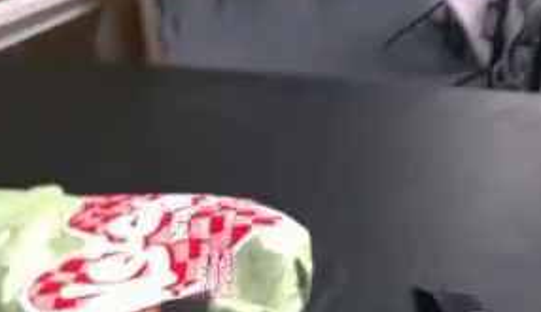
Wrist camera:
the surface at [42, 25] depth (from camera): 108.5 centimetres.
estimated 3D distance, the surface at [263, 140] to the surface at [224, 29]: 340.9 centimetres.
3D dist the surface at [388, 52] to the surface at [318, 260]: 310.6 centimetres.
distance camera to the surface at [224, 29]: 383.9 centimetres.
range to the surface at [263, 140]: 52.8 centimetres.
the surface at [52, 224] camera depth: 34.2 centimetres.
